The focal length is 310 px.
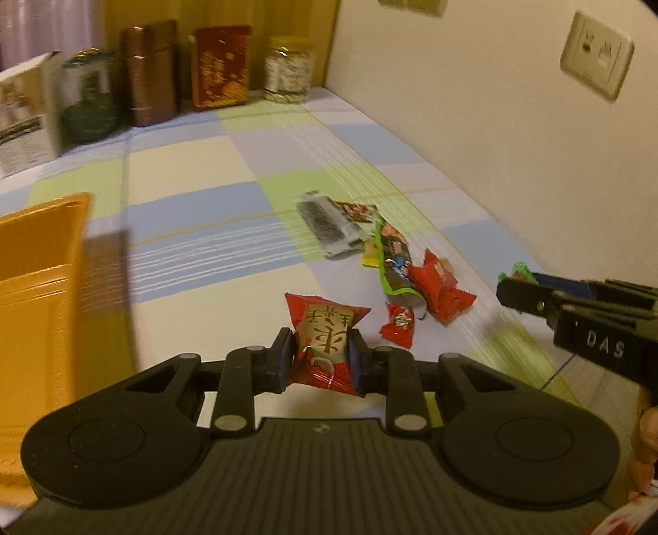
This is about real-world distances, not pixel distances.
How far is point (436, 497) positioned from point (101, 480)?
6.1 cm

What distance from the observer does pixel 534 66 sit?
262 millimetres

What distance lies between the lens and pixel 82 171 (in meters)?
0.353

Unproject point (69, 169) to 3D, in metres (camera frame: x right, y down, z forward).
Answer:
(-0.401, -0.146, 0.352)

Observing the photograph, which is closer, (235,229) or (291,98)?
(235,229)

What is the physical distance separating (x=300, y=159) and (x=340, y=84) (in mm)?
352

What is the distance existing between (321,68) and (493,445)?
2.573ft

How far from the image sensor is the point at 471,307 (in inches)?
11.15

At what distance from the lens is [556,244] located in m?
0.321

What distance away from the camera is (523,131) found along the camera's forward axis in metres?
0.318

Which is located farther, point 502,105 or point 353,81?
point 353,81

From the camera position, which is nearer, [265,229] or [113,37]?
[265,229]

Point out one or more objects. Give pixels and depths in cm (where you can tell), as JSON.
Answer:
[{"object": "glossy red packet", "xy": [325, 329], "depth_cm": 14.2}, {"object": "wall", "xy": [494, 124], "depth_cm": 35.6}, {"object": "cloth", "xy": [198, 206], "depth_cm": 32.9}, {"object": "clear jar", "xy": [288, 70]}, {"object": "orange plastic bin", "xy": [37, 280]}]

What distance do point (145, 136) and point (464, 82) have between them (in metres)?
0.523

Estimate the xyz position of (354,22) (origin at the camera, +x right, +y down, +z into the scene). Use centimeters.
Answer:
(7.4, -51.7, 51.6)

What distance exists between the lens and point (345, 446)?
54mm

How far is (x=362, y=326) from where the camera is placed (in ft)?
0.834

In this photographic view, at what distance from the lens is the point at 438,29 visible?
0.364 metres
